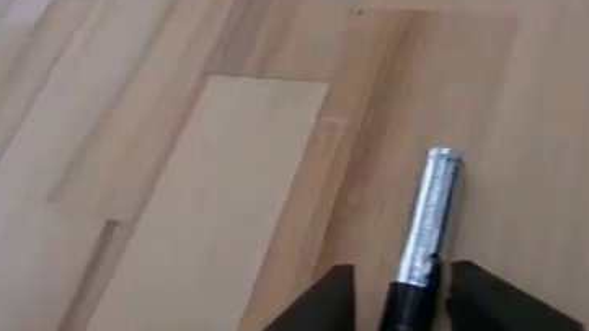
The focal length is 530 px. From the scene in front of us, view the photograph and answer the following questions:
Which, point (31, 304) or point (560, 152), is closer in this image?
point (560, 152)

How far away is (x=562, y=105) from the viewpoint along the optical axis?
11.4cm

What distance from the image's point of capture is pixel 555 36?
12.2cm

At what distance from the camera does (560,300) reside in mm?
97

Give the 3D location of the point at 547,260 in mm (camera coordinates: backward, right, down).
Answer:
(-101, 51, 19)

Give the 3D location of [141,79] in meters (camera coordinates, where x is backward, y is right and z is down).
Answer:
(-0.177, -0.048, -0.027)

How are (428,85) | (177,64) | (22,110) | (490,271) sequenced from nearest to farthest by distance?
1. (490,271)
2. (428,85)
3. (177,64)
4. (22,110)

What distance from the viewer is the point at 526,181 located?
0.360 feet

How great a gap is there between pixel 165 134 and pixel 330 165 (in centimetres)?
5.5

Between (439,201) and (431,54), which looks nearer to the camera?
(439,201)

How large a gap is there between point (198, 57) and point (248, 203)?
0.056m

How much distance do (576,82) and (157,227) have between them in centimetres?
11.2

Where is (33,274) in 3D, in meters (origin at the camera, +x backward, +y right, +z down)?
(-0.159, -0.075, 0.032)

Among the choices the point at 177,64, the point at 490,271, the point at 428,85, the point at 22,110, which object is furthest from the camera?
the point at 22,110

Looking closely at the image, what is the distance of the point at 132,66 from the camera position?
181mm

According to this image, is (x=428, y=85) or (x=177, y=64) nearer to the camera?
(x=428, y=85)

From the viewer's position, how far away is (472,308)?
0.292 feet

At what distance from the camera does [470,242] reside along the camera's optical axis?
109 mm

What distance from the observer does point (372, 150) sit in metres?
0.129

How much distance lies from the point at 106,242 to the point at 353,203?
73mm

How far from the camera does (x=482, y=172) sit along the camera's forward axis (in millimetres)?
115

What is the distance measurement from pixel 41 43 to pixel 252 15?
90mm

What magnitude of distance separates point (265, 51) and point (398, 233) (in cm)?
7.2
